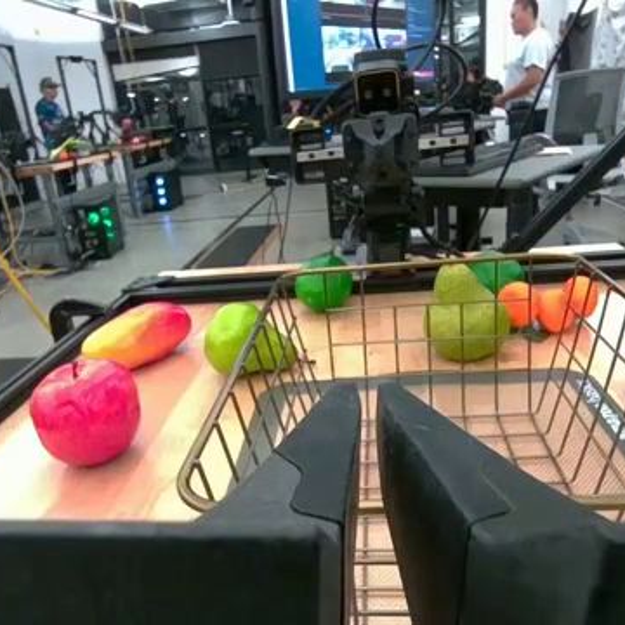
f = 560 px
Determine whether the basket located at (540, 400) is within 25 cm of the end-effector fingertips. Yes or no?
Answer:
no
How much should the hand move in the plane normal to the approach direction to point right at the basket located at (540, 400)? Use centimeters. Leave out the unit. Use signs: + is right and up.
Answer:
17.0, -16.1
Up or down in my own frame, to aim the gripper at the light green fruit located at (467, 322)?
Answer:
down
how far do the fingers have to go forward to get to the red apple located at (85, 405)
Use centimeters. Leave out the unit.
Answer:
25.5
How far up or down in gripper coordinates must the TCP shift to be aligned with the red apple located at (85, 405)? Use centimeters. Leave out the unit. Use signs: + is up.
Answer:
-13.9
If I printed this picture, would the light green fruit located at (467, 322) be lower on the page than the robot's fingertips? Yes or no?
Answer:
no
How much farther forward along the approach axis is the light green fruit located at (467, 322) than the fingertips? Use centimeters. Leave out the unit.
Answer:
38.5
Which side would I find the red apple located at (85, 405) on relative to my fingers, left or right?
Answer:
left
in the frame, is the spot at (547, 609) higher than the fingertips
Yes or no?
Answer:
no
